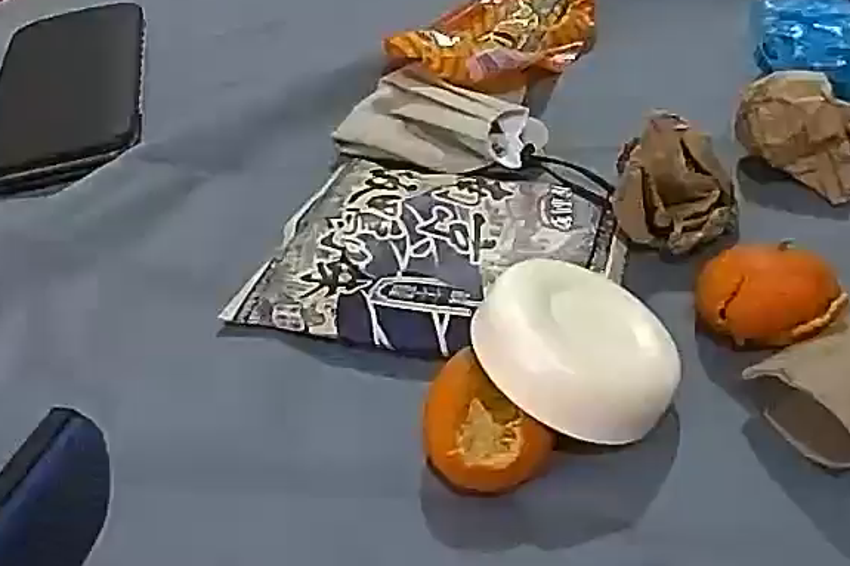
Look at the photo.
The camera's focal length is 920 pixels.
Q1. Does moving the blue bag seen at (824,36) to where the orange peel is mean moving it farther from the camera or closer to the camera?
A1. Closer

Q2. Is the orange peel wider than 0.018 m in width? (yes/no)
A2. Yes

Q3. When the printed wrapper is moved to the grey mask, is the motion up or down in the image?
A3. Up

